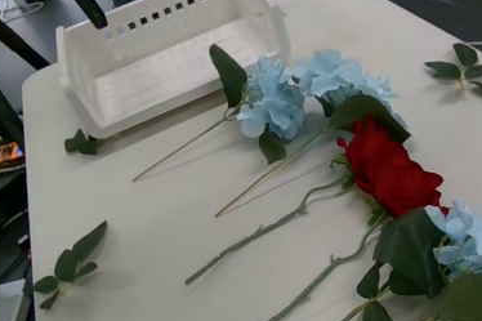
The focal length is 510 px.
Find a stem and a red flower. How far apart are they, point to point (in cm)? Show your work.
Stem: at (302, 208), depth ≈ 63.3 cm
Red flower: at (379, 165), depth ≈ 57.5 cm
Difference in the image plane ≈ 10.0 cm
Depth difference = 63.3 − 57.5 = 5.8 cm
Straight-line distance = √(difference in the image plane² + depth difference²) = √(10.0² + 5.8²) = 11.6 cm
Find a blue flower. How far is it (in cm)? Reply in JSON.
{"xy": [476, 243], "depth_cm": 39.4}
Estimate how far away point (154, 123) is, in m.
0.855
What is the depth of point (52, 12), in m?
3.683
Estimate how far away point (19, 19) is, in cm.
374.7
